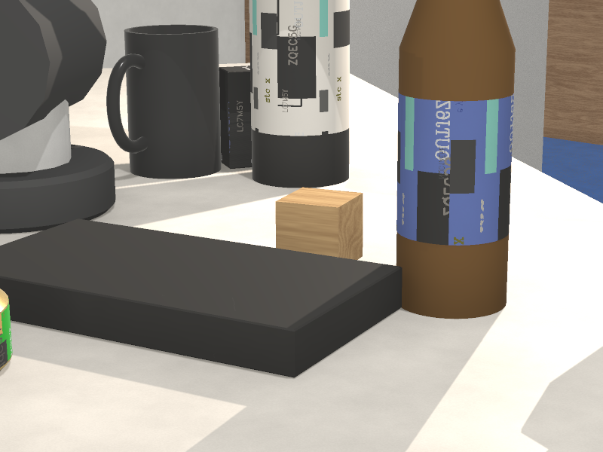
the depth at the cube @ 321,222 in cm? Just the number.
Answer: 74.7
In terms of distance from the camera, does pixel 228,411 exceed the box @ 195,294?
Answer: No.
How far into the scene is pixel 253,326, counting from the camera in cm? Just the number.
Answer: 59.5
Could you figure out which of pixel 244,59 and the mug @ 169,101 is farther away?
Answer: pixel 244,59
Compute the depth of pixel 304,196 in camera coordinates. (Unit: cm) Just the number.
Answer: 76.6
Let me check the distance from the cube @ 321,222 to the box @ 195,294. (Unit: cm) Just the number.
Answer: 13.3
For this image, determine the depth of pixel 493,297. (Unit: cm) Just the number.
Answer: 67.5
